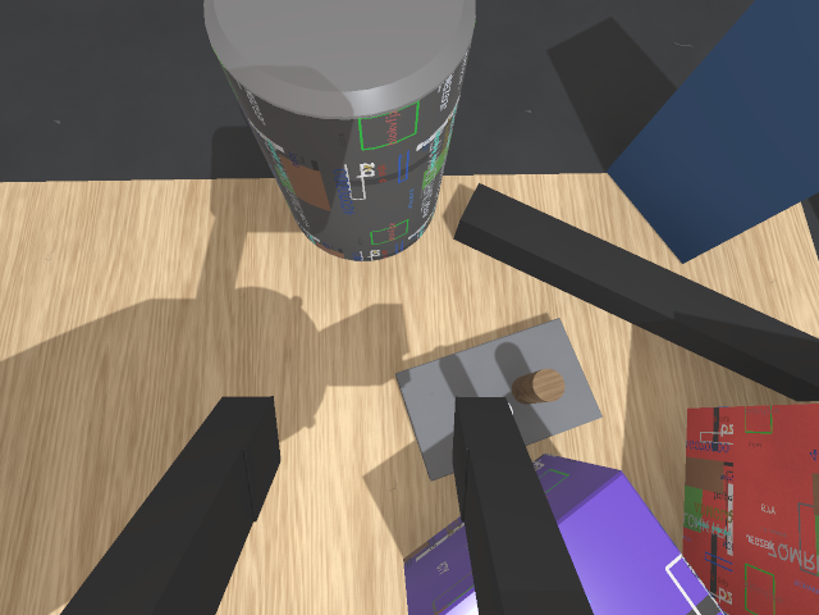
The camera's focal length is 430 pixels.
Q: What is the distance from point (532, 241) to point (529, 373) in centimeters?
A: 6
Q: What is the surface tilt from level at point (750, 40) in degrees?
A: 90
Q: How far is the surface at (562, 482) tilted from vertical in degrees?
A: 0
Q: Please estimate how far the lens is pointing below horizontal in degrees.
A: 75
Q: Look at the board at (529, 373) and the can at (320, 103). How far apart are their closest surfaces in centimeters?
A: 5
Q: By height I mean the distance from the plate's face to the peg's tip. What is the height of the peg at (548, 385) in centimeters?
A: 3
